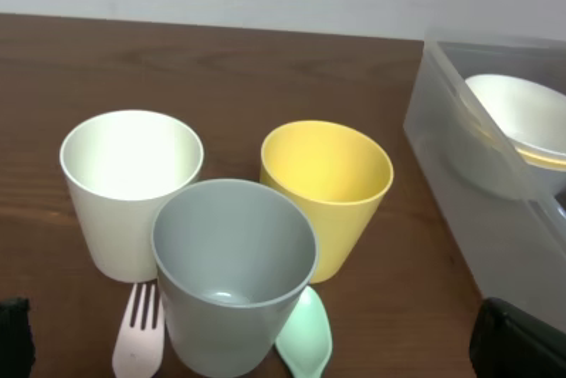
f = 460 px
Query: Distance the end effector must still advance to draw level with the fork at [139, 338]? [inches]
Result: 4.4 in.
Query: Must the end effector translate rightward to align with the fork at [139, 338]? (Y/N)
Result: N.
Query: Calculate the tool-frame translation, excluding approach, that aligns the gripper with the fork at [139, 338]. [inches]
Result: Left 2.3 in, then down 5.0 in.
